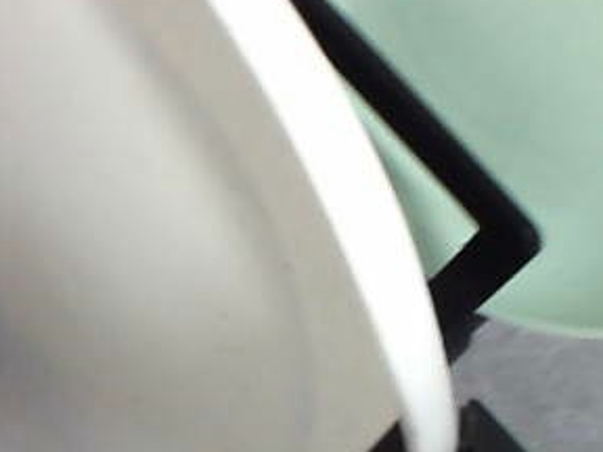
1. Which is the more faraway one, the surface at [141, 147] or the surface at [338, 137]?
surface at [141, 147]
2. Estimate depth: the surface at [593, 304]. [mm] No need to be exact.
258
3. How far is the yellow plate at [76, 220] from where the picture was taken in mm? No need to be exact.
163
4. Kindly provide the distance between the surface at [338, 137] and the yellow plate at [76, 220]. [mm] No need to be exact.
74
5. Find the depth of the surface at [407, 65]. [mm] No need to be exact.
277
